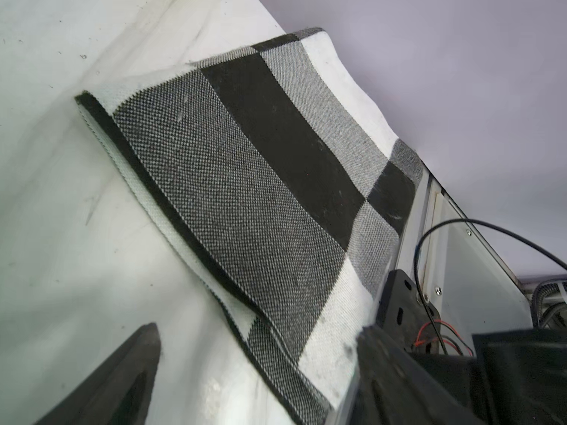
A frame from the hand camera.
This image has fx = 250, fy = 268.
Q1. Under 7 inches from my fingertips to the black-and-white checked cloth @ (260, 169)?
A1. yes

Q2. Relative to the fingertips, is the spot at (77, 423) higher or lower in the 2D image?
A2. lower

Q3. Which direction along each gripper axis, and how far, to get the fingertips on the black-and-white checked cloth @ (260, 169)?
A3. 0.1 inches to the left, 0.8 inches up, 4.5 inches forward

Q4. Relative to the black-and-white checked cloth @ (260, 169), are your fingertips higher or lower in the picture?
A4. lower

